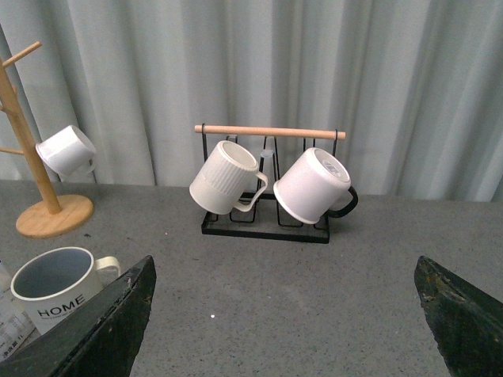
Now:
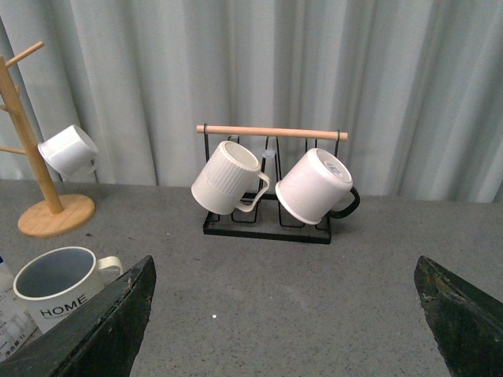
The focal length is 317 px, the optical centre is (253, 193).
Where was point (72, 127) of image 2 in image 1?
[70, 127]
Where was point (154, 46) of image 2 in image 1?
[152, 46]
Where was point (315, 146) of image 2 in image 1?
[313, 145]
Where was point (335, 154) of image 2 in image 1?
[333, 154]
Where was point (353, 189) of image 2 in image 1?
[351, 188]
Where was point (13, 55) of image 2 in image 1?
[10, 56]
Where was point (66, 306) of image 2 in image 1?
[63, 306]
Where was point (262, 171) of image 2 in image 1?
[260, 171]
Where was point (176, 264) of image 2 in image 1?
[174, 264]
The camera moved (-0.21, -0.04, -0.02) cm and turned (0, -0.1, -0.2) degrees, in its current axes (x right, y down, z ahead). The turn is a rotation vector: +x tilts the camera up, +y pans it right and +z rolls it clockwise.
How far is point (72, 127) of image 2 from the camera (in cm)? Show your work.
Match in image 1: (70, 127)
Lens distortion: small
With the camera's turn undone = (70, 127) rotated by (0, 0.1, 0.2) degrees = (71, 126)
Shift in x = 71 − 72 = -1 px, too small to triangulate
Depth by eye ≈ 54.5 cm
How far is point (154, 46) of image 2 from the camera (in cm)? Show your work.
Match in image 1: (152, 46)
Lens distortion: small
With the camera's turn undone = (152, 46) rotated by (0, 0.1, 0.2) degrees = (153, 46)
Shift in x = 153 − 154 = -1 px, too small to triangulate
Depth by eye ≈ 57.0 cm
